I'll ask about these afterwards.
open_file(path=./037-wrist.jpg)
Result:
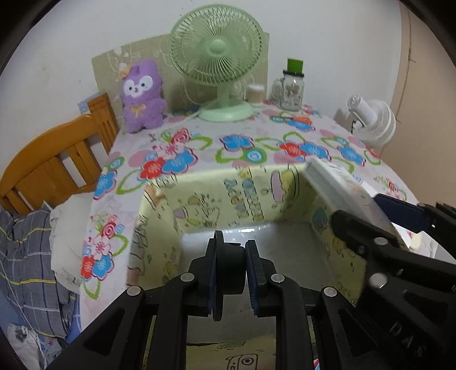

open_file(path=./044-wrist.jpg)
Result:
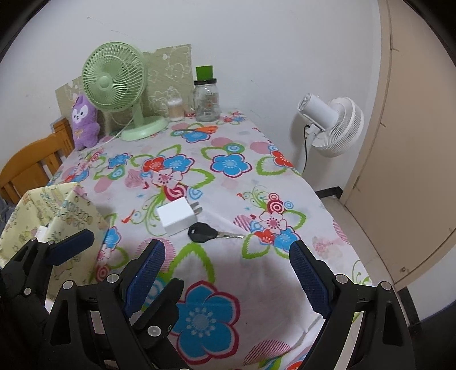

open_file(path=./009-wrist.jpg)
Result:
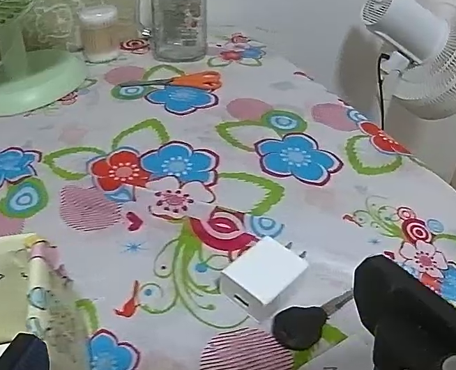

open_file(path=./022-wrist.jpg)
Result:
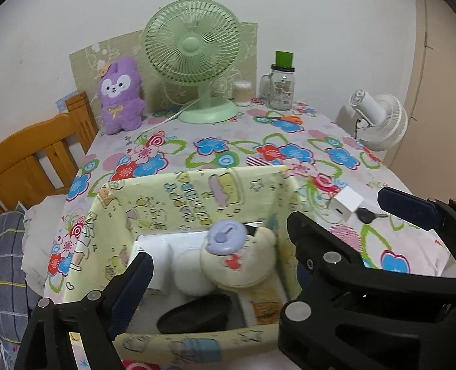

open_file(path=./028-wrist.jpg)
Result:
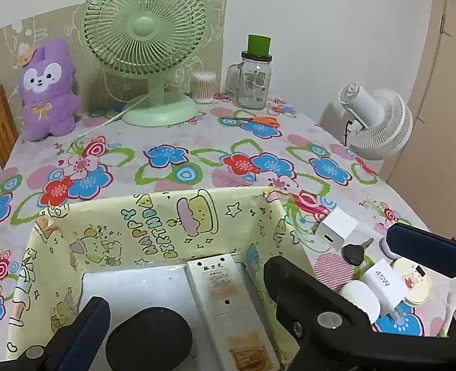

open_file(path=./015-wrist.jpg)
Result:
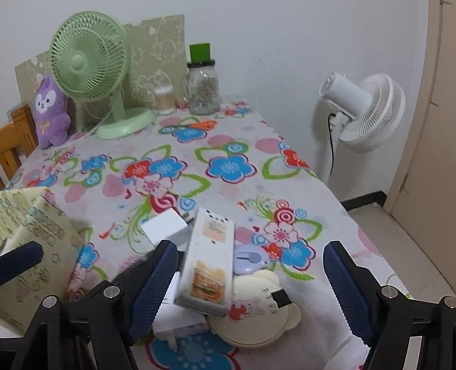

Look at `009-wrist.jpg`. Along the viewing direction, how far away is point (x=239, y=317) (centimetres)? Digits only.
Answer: 26.8
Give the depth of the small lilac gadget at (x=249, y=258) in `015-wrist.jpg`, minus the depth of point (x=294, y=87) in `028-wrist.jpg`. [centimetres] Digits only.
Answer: -56.8
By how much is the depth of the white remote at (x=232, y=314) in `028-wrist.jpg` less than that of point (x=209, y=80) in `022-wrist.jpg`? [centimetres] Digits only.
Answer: 22.7
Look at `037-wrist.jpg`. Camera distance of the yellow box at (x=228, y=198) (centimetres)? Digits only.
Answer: 17.0
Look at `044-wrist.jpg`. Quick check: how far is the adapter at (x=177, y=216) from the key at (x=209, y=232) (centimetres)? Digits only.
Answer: 4.7
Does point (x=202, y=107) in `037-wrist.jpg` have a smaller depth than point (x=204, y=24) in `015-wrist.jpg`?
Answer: yes
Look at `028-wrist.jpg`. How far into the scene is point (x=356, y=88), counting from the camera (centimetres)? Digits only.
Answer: 72.4
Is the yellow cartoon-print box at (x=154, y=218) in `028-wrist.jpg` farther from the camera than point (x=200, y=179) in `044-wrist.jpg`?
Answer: no
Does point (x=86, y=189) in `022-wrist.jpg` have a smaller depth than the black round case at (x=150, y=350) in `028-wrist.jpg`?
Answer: no
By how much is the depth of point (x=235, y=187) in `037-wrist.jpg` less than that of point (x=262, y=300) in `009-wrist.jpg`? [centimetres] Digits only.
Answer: 9.0
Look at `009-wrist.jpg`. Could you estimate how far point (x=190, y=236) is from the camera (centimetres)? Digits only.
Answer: 32.2
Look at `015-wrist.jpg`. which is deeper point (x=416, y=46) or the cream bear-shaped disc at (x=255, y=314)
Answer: point (x=416, y=46)
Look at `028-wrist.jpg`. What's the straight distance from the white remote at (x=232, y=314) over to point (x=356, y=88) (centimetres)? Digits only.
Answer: 80.5
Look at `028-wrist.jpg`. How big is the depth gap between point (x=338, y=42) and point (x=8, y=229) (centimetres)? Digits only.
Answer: 48.9
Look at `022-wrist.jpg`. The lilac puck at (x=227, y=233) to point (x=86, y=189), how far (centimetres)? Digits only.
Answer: 30.9
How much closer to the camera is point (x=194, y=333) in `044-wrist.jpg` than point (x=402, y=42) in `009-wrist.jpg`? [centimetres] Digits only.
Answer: 58.5
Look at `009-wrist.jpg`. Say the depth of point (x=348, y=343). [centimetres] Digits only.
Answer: 22.6
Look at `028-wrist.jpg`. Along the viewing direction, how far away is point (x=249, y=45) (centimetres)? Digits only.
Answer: 53.0
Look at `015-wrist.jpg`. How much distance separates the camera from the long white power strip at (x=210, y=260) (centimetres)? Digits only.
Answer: 19.9
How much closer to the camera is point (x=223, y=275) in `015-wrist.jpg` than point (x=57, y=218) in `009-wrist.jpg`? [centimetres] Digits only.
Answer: 14.3
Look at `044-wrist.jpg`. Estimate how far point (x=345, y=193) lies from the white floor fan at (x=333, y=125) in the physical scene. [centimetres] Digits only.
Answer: 81.2
